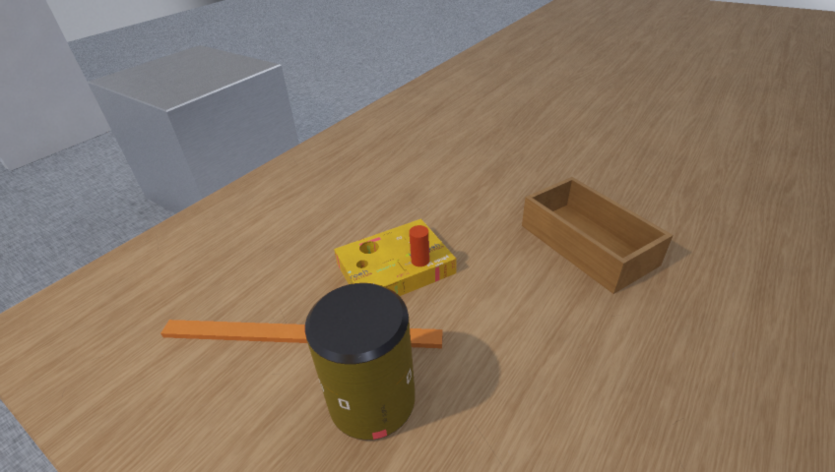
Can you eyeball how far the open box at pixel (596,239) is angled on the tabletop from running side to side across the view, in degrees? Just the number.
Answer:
58
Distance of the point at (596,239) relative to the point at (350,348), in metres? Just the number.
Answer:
0.352
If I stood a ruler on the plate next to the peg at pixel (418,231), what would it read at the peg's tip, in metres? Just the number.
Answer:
0.041
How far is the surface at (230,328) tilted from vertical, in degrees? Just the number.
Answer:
90
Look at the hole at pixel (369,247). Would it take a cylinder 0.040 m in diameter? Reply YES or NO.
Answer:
NO
